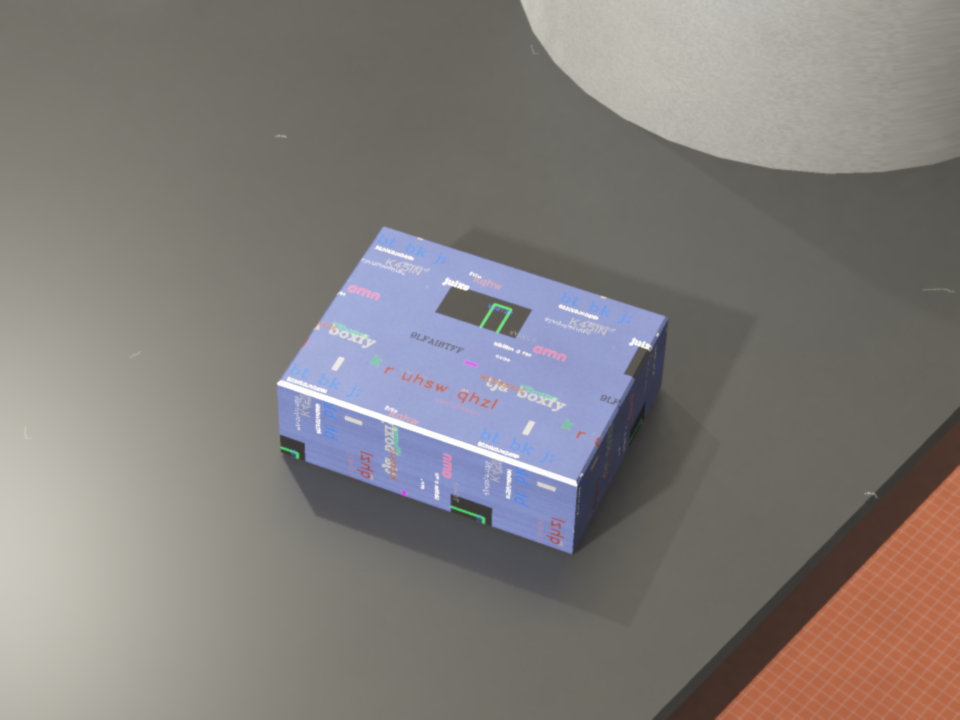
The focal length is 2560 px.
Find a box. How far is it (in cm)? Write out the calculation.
Pixel: (473, 387)
Opposite edges: (314, 329), (632, 440)
Size in the image = √((632 - 314)² + (440 - 329)²) = 337 px
Physical size ≈ 9.2 cm
Distance = focal length · physical size / size in the image = 2560 · 9.2 / 337 = 69.9 cm
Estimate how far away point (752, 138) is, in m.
0.780
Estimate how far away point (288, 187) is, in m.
0.776
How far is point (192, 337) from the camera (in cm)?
73.2
